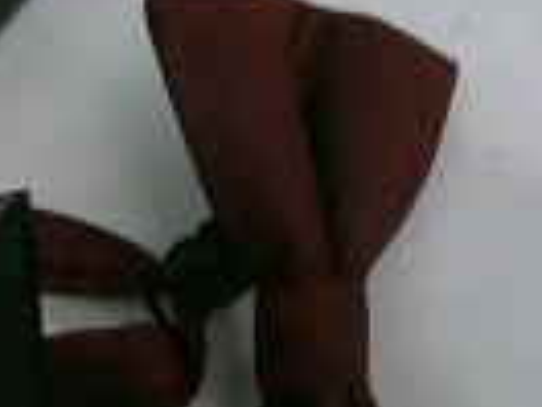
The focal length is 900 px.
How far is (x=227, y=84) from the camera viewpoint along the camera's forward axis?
0.137m

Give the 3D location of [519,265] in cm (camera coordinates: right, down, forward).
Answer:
(4.5, 1.1, 16.1)

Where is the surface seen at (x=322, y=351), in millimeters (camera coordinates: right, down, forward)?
(7, 20, 122)

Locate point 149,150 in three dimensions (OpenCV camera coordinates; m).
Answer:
(-0.023, -0.010, 0.166)

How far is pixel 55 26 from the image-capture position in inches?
6.86

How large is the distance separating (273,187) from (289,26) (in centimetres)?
3.1

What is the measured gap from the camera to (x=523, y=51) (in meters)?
0.176

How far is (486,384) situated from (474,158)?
4.2 centimetres

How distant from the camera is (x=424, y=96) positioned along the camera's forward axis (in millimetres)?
157

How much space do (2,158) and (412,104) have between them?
0.075 meters

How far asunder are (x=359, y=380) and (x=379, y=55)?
0.059m

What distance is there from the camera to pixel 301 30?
0.151 meters

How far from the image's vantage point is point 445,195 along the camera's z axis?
6.53 inches

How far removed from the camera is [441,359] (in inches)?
6.10

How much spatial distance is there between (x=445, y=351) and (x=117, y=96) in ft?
0.252

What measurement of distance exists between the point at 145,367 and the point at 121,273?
0.089 feet

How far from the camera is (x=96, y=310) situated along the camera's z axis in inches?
6.13

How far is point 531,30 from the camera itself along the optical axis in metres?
0.178
